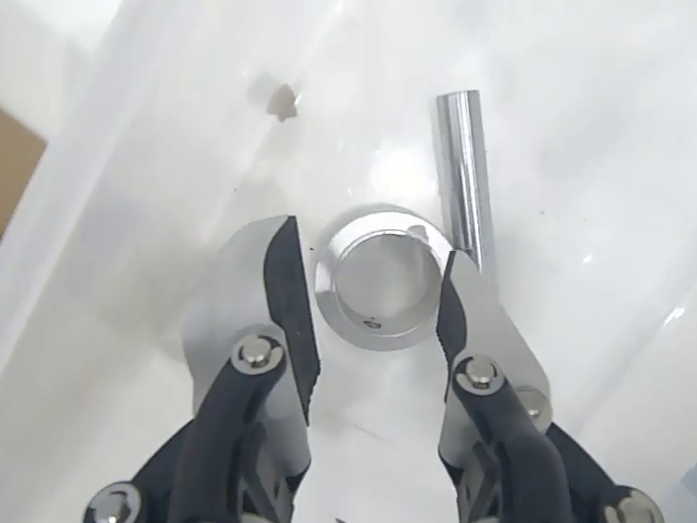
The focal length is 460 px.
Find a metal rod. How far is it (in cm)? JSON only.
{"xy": [458, 152], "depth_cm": 16.7}
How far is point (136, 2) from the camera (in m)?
0.151
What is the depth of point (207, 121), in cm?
16.0
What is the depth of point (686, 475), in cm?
21.1
